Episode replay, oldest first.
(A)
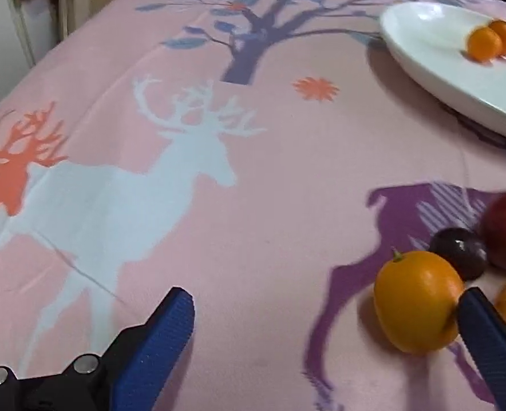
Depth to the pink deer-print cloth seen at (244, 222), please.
0.172 meters.

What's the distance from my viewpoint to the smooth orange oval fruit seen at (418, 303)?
0.111 meters.

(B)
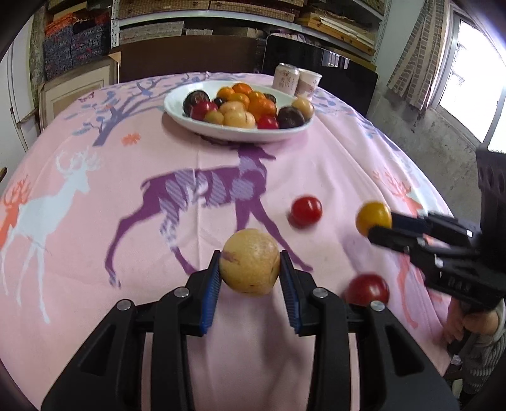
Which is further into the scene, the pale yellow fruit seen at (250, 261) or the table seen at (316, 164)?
The table.

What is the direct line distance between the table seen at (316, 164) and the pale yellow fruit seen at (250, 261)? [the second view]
0.209 meters.

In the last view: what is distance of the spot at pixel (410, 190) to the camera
0.270 meters.

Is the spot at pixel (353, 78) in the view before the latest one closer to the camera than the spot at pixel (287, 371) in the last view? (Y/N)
N.

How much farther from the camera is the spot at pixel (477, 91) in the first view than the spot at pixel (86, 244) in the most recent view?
0.110 meters.

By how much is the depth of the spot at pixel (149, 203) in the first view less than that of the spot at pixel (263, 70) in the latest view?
0.771 meters.

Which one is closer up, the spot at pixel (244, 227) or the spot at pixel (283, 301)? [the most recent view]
The spot at pixel (283, 301).

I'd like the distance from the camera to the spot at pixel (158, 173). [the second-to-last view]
0.192 meters.

